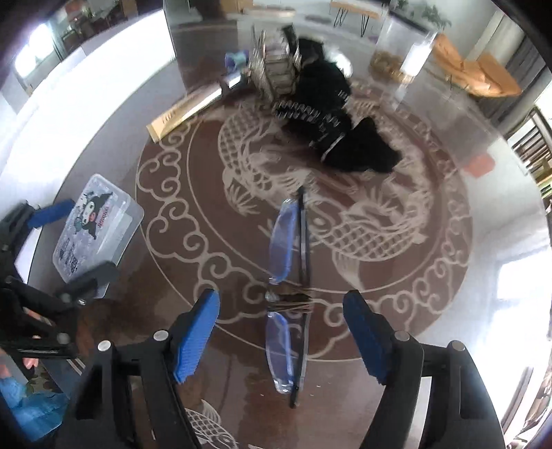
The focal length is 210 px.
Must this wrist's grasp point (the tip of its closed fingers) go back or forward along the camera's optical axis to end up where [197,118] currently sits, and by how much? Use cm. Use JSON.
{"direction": "forward", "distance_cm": 3.4}

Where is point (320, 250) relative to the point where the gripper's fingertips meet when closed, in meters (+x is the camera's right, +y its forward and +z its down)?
(0.025, 0.002, -0.029)

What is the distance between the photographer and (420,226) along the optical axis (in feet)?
0.473

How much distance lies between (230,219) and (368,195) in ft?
0.329

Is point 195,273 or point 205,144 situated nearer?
point 195,273

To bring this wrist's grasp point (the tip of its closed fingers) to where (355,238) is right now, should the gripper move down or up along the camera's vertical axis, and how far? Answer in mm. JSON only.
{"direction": "up", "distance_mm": 36}

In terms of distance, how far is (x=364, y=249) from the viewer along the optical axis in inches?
5.29

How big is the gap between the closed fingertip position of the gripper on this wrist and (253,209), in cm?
5.8

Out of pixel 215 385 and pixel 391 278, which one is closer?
pixel 215 385

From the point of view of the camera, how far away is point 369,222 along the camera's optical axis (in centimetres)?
14.0

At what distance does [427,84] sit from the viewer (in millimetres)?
210

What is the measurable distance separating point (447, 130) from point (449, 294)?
0.203m

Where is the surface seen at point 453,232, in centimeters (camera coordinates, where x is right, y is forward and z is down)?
(15.6, 14.4, -0.4)

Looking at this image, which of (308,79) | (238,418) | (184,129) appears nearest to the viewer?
(238,418)

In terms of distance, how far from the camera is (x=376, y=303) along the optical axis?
0.126 m

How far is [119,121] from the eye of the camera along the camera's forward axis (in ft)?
0.530

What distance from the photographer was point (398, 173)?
0.513 feet

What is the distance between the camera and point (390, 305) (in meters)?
0.126

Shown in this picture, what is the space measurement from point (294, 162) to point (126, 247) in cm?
13.8

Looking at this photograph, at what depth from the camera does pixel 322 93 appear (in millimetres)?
127

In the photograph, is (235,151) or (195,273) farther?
(235,151)

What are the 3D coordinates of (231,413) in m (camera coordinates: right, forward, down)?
(-0.031, 0.103, 0.116)

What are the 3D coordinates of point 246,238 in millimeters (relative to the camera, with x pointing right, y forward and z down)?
(-20, 133, 0)

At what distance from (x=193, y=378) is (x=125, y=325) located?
61 millimetres

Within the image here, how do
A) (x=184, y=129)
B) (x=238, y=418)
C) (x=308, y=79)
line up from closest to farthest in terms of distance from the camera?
(x=238, y=418), (x=308, y=79), (x=184, y=129)

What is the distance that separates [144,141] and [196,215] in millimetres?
102
